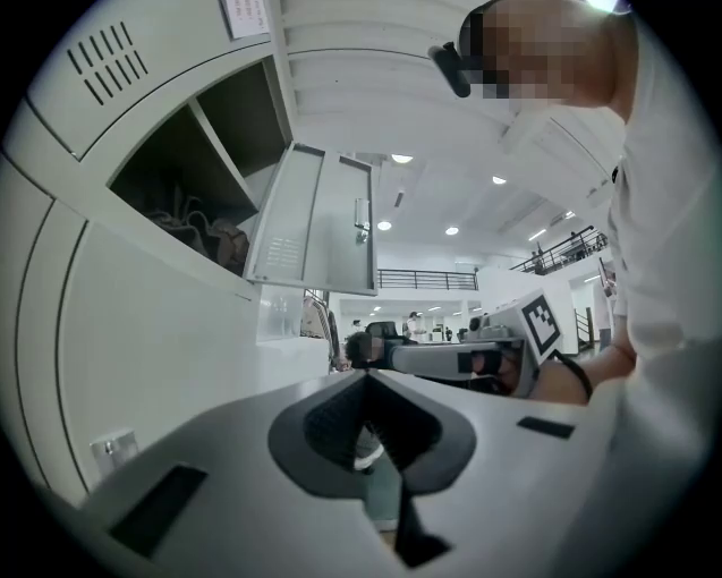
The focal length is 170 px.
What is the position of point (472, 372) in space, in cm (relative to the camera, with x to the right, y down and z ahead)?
(10.0, 7.6, 13.0)

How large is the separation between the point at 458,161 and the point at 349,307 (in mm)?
5735

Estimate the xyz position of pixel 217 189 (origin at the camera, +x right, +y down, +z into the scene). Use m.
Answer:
(-0.293, -0.202, 0.258)

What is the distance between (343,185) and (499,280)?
8.119 metres

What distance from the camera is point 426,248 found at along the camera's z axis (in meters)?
6.699

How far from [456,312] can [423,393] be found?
6981 mm

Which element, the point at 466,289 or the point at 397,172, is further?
the point at 466,289

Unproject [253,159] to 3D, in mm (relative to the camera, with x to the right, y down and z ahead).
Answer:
(-315, -379, 379)

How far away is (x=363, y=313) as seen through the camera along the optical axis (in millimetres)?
6422

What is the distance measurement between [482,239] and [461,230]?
1.126 meters

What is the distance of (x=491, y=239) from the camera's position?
18.832 ft

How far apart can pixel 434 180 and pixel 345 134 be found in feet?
13.439

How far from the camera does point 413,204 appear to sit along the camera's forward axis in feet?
15.750

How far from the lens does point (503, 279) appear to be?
599.8 cm

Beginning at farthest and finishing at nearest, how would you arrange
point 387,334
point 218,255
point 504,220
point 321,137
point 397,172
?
point 504,220
point 397,172
point 387,334
point 321,137
point 218,255

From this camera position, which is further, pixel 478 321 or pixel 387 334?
pixel 387 334

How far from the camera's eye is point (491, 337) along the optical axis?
0.498 ft

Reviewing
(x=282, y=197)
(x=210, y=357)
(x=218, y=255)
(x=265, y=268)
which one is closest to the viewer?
(x=210, y=357)

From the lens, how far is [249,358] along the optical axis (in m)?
0.258

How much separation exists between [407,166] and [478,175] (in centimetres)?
199.2

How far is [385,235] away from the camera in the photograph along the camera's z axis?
6.239m

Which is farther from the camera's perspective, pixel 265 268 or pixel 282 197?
pixel 282 197

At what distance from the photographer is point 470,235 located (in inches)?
224.58
